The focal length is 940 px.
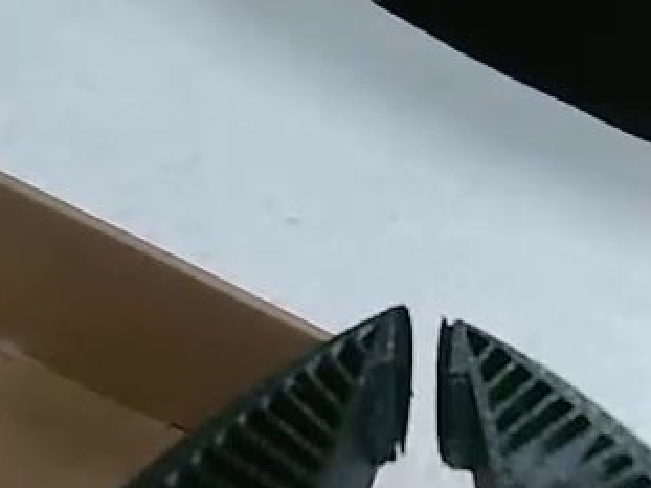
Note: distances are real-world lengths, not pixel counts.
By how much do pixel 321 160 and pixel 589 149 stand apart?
0.13 m

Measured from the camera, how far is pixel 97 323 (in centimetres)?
23.6

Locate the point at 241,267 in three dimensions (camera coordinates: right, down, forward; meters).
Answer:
(-0.025, 0.007, 0.300)

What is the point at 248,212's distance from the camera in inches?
12.57

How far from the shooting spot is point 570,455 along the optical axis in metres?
0.10

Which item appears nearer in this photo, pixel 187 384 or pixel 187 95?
pixel 187 384

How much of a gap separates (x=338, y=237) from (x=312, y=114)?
7.0cm

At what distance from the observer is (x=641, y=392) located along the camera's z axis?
29.5cm

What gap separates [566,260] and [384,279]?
7.5cm

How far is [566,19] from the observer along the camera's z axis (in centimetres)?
53.3

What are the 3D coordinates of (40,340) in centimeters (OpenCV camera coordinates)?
(-6.9, 2.3, 24.9)

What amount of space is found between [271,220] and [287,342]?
0.11m

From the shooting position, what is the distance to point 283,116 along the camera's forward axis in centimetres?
36.4

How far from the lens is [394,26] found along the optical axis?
0.44 metres

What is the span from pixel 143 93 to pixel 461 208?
12.3 cm

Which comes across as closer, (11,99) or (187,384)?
(187,384)

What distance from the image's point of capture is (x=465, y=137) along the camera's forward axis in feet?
1.26

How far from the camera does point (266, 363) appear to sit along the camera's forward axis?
221 mm

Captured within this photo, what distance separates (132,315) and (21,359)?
0.04 metres

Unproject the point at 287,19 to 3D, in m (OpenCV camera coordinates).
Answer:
(-0.016, -0.098, 0.417)
